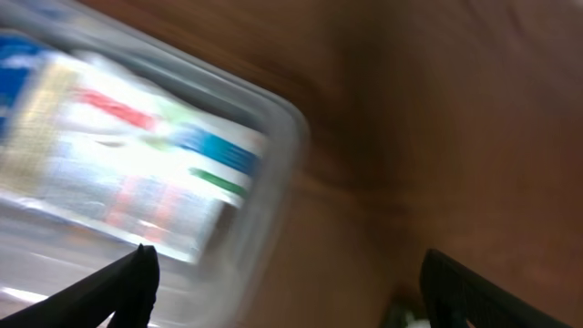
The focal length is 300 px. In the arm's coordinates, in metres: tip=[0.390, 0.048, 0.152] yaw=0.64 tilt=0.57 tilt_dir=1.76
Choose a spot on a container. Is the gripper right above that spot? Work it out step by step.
Container: at (53, 251)
Going straight down, the gripper lands at: (238, 217)
Offset right in the picture ~ -0.135 m
Offset up in the picture ~ -0.022 m
Picture right, in the arm's axes = (cos(yaw), sin(yaw)) = (cos(0.64), sin(0.64)) = (0.802, 0.597)
Picture up, in the arm's axes = (-sin(yaw), cos(yaw)) = (-0.597, 0.802)
Move = offset right * picture right + offset up * picture up = -0.135 * (0.802, 0.597) + (-0.022) * (-0.597, 0.802) = (-0.095, -0.098) m
Target = tip + move = (0.390, 0.048) + (-0.095, -0.098) = (0.295, -0.050) m
Length of the move = sqrt((-0.095)**2 + (-0.098)**2) = 0.136 m
Lined up (within 0.02 m)? 0.136 >= 0.02, so no
